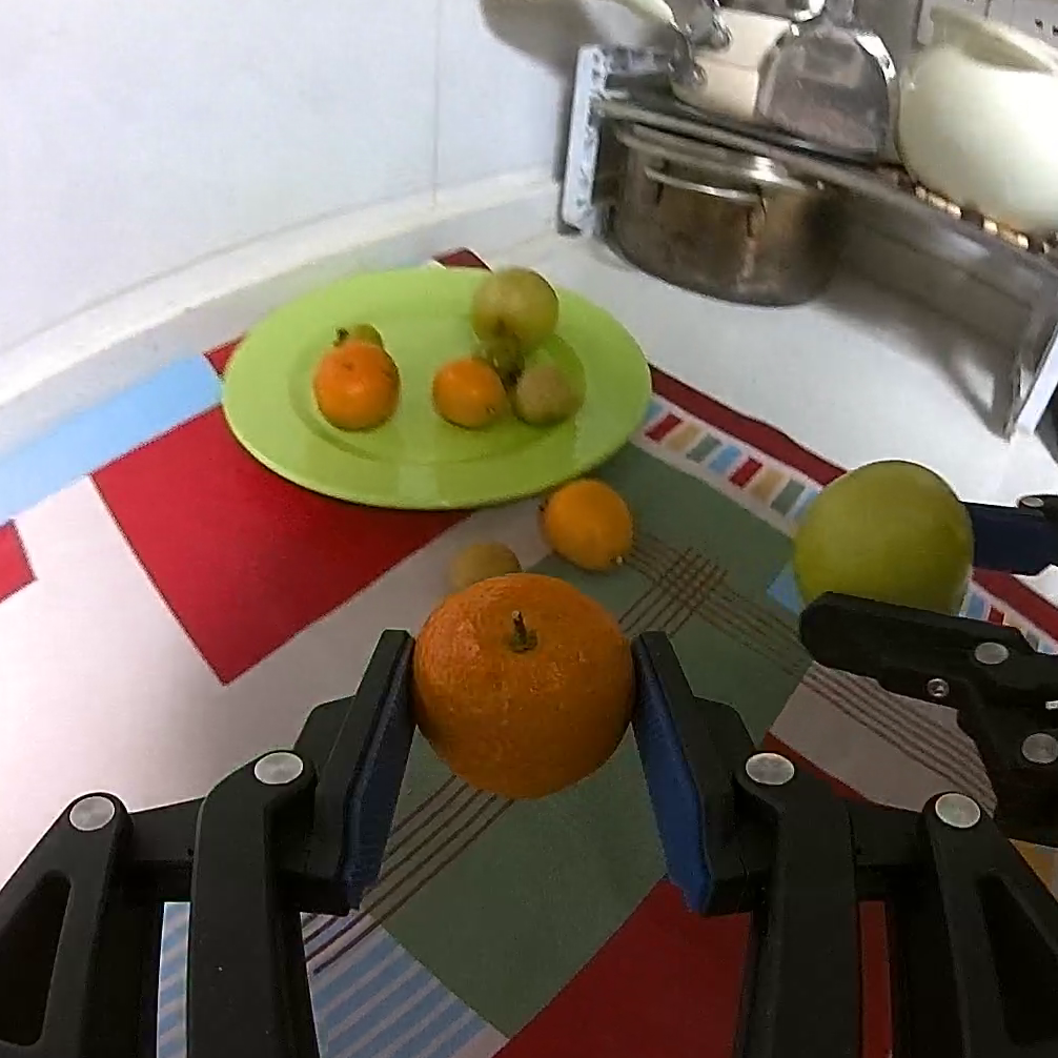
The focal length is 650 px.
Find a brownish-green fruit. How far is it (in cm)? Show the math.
Location: (515, 302)
Opposite edges: (475, 294), (556, 320)
Size in the image = √((556 − 475)² + (320 − 294)²) = 85 px
Physical size ≈ 4.5 cm
Distance from the camera = focal length × physical size / size in the image = 650 × 4.5 / 85 = 34.4 cm
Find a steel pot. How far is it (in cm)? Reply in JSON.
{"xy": [702, 217], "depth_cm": 41.9}
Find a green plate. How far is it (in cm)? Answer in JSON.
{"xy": [415, 459], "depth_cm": 29.2}
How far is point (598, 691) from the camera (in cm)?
10.3
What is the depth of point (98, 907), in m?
0.046
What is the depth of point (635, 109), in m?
0.415
